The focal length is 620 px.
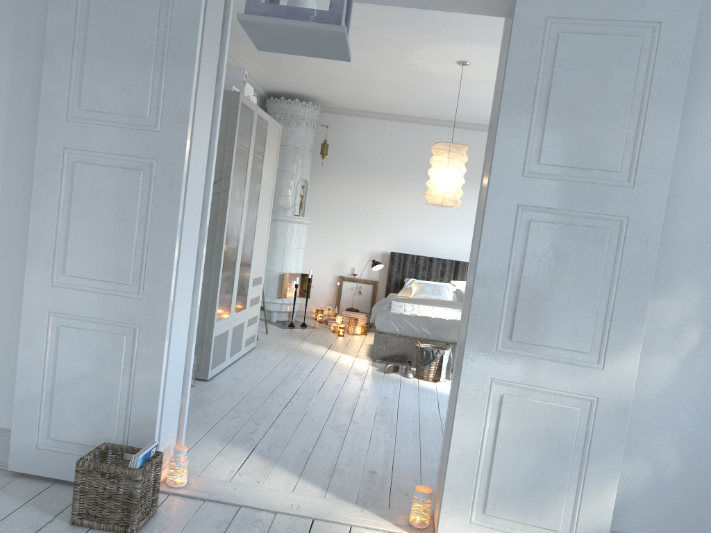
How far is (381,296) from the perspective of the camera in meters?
8.26

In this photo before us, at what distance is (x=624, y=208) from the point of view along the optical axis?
93.6 inches

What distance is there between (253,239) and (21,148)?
8.36 feet

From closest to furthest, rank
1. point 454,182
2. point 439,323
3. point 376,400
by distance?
point 376,400
point 454,182
point 439,323

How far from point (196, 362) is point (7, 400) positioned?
1718 mm

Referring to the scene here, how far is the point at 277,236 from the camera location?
24.8ft

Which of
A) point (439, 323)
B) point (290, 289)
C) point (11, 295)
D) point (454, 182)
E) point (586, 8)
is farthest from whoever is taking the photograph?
point (290, 289)

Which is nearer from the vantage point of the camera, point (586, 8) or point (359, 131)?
point (586, 8)

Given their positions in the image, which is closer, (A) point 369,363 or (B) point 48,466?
(B) point 48,466

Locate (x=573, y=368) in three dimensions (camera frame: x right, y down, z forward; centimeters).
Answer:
(87, 36, 245)

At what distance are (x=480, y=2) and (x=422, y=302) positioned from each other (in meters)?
4.44

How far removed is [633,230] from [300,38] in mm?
1605

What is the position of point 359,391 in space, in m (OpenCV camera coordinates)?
(0.03, 0.92, 4.97)

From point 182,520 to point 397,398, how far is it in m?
2.58

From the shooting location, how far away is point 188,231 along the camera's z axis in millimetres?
2785

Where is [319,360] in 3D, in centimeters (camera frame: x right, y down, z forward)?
(-34, 79, 589)

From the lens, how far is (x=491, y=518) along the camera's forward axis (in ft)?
8.42

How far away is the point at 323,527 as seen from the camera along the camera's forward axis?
8.82ft

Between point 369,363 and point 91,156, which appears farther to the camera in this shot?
point 369,363

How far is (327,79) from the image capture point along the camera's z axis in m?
6.54

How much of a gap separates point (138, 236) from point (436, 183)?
3.10 meters

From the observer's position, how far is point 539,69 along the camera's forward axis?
2430mm

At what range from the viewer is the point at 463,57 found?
16.8 ft
